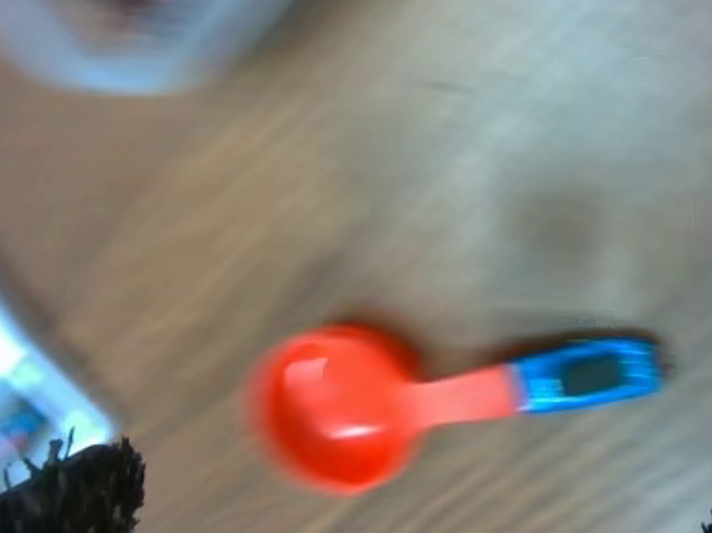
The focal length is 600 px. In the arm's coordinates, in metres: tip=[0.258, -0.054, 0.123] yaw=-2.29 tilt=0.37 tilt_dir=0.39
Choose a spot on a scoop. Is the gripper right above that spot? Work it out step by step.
Scoop: at (344, 408)
Spot straight below the gripper: (560, 266)
Offset right in the image ≈ -0.079 m
Offset up in the image ≈ -0.061 m
Image right, in the arm's axes = (cos(yaw), sin(yaw)) = (cos(-2.29), sin(-2.29)) = (-0.659, -0.752)
Image up, in the arm's axes = (-sin(yaw), cos(yaw)) = (0.752, -0.659)
Move = offset right × image right + offset up × image up = -0.079 × (-0.659, -0.752) + (-0.061) × (0.752, -0.659) = (0.006, 0.100) m
New position = tip + move = (0.258, -0.054) + (0.006, 0.100) = (0.264, 0.046) m
Length of the move = √(0.006² + 0.100²) = 0.100 m
Lined up (within 0.02 m)? 0.100 ≥ 0.02, so no
